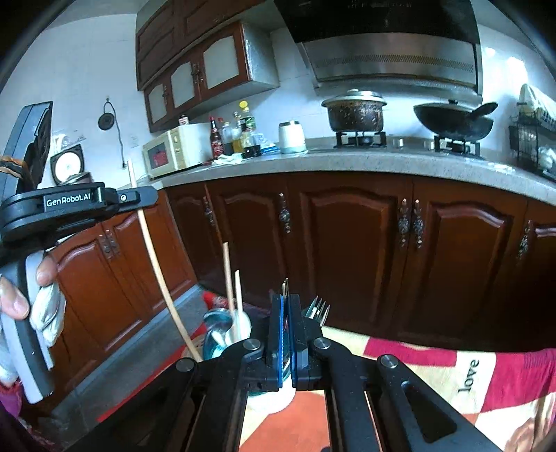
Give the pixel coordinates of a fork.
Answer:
(317, 307)

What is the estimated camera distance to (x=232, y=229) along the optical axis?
93.1 cm

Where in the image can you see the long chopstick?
[158,267]

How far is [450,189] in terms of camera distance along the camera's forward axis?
0.421 meters

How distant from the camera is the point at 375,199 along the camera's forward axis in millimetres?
561

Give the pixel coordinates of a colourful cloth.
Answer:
(451, 375)

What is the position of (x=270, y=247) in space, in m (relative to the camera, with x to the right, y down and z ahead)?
(-0.037, 0.001, 0.865)

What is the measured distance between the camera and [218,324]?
25.3 cm

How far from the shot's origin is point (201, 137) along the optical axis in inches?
47.31

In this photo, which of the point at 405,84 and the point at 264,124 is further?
the point at 264,124

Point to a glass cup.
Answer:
[215,337]

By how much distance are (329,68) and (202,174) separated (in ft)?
2.650

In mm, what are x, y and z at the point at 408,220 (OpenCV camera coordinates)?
(369, -76, 533)

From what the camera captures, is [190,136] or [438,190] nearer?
[438,190]

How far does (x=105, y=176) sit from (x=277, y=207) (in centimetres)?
134.4

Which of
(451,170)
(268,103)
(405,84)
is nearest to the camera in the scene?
(451,170)

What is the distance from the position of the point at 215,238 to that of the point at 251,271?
0.796ft

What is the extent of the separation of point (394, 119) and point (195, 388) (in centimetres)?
118.4

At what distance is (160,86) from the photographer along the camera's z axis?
1056 millimetres

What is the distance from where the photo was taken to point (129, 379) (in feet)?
2.560

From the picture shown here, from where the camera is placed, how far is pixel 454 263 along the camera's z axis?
0.498m
